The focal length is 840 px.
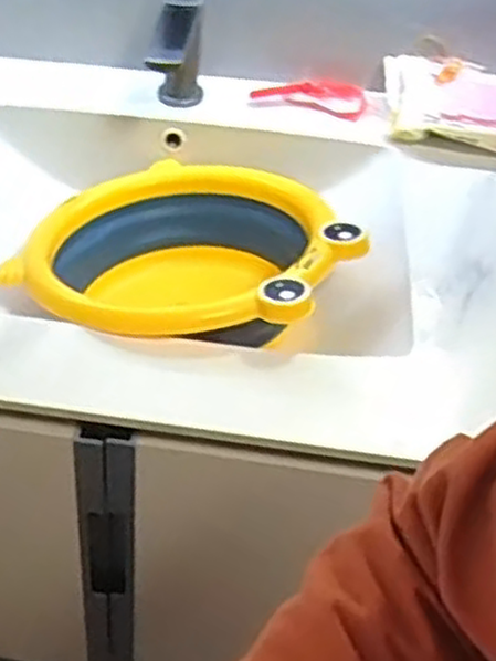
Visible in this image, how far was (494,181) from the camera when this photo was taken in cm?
87.0

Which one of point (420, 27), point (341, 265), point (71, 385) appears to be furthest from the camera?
point (420, 27)

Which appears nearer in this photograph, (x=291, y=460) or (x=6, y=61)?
(x=291, y=460)

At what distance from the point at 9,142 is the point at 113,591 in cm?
51.1

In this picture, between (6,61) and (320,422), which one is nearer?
(320,422)

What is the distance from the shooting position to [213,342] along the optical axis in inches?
27.57

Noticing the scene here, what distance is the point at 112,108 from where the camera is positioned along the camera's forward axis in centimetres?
93.5

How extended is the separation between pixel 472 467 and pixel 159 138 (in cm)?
70.1

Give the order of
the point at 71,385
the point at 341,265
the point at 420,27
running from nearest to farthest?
the point at 71,385 → the point at 341,265 → the point at 420,27

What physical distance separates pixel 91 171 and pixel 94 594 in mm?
469

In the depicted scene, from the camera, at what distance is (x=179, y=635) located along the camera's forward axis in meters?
0.918

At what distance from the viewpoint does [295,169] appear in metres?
0.962

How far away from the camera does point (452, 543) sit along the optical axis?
1.076 ft

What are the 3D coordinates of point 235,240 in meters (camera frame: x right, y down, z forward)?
(-0.014, -0.099, 0.919)

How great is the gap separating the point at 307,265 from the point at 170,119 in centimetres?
30.9

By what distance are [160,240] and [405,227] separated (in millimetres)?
268

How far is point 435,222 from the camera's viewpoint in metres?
0.815

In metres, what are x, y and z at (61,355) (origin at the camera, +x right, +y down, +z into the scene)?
(-0.153, 0.020, 0.681)

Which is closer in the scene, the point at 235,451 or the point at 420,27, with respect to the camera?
the point at 235,451

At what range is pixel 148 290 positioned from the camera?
0.932 meters

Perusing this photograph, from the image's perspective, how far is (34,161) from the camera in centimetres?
96.6

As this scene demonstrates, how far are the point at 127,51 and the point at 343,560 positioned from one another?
732 mm

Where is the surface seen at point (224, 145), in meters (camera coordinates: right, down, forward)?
(-0.027, -0.212, 0.952)
